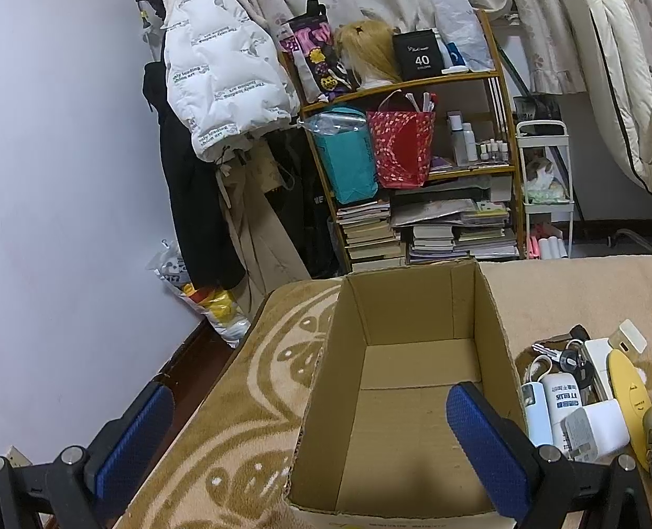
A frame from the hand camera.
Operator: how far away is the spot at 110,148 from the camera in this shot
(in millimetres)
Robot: Maybe 932 mm.
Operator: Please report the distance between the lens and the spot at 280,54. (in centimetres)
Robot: That's 88.8 cm.
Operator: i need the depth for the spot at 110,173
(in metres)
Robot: Depth: 0.935 m.
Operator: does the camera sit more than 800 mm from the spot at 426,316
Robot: no
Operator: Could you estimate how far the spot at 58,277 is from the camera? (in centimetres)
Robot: 75.1 cm or so.
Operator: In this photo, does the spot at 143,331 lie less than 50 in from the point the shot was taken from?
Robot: yes
